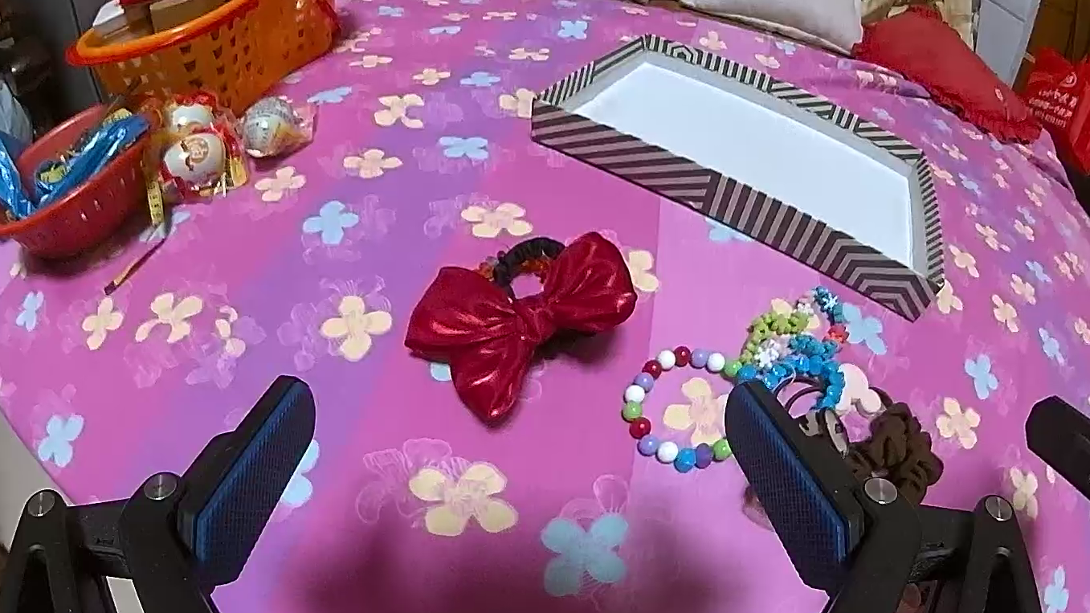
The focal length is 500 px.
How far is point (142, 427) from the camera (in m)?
0.193
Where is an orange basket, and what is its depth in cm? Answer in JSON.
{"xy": [238, 49], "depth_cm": 38.6}
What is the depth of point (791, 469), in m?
0.077
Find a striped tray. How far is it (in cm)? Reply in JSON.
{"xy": [903, 288], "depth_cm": 25.3}
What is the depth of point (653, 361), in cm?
23.6
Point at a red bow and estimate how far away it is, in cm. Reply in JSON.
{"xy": [466, 321], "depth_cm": 22.5}
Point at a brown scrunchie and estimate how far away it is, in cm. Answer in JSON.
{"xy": [898, 448], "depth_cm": 17.6}
